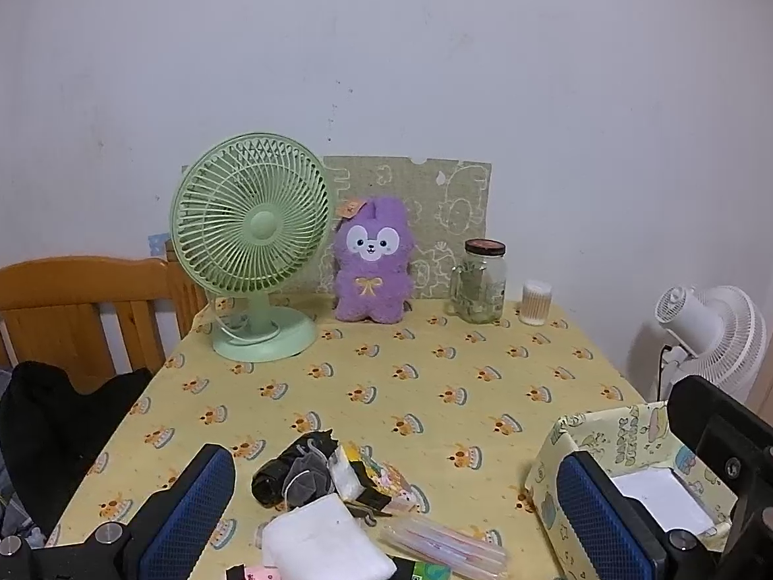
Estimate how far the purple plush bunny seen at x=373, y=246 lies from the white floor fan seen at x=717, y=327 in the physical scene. approximately 745 millimeters
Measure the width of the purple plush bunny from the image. approximately 122 millimeters
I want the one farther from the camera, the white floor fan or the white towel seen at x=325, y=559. the white floor fan
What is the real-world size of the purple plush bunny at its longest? approximately 220 millimeters
